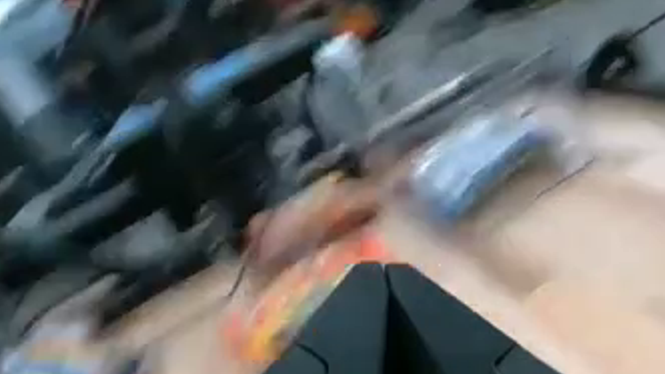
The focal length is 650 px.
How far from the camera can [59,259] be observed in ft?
2.301

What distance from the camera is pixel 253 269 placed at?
26.63 inches

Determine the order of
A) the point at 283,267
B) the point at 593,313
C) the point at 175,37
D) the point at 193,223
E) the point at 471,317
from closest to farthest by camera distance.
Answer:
the point at 471,317, the point at 593,313, the point at 175,37, the point at 283,267, the point at 193,223

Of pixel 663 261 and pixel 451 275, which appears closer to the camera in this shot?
pixel 663 261

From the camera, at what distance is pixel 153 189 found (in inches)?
41.36

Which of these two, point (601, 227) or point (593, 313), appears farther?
point (601, 227)

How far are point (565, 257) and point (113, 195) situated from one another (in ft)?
2.648

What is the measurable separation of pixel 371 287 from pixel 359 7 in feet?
16.218

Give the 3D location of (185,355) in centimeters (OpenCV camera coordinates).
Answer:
(-13.0, 14.9, 57.5)

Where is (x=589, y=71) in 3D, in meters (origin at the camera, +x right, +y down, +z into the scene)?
(0.255, -0.115, 0.653)

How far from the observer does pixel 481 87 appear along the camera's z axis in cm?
81.4

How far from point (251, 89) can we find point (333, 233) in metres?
0.471

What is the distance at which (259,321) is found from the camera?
55.8 cm

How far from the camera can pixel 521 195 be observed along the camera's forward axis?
53.7 cm

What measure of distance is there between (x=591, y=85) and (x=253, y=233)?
1.233 ft

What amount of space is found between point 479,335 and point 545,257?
0.391 meters

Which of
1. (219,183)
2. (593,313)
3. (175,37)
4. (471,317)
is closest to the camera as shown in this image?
(471,317)

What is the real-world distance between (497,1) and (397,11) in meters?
0.767

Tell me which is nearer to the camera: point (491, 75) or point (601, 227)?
point (601, 227)

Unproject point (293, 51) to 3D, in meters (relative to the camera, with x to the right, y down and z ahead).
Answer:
(-0.065, -0.222, 1.069)

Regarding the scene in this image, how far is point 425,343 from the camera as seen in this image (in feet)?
0.252

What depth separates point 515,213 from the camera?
52.1cm

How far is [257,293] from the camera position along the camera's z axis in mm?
621
